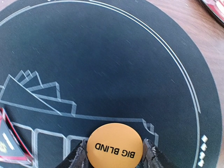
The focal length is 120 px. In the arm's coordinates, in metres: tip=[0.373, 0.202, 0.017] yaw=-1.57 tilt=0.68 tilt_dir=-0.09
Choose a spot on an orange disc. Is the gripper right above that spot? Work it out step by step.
Orange disc: pixel (115, 145)
Going straight down, the gripper lands at: (115, 146)
Gap right in the image ≈ 0.000 m
Gap up in the image ≈ 0.003 m
Image right, in the arm's axes = (cos(yaw), sin(yaw)) = (cos(-1.57), sin(-1.57)) = (0.001, -1.000)
Image up, in the arm's axes = (-sin(yaw), cos(yaw)) = (1.000, 0.001)
Move = gap right * image right + gap up * image up = 0.000 * (0.001, -1.000) + 0.003 * (1.000, 0.001) = (0.003, 0.000) m
Target = tip + move = (0.373, 0.202) + (0.003, 0.000) = (0.376, 0.202) m
Length of the move = sqrt(0.003^2 + 0.000^2) = 0.003 m
Lined up (within 0.02 m)? 0.003 < 0.02, so yes
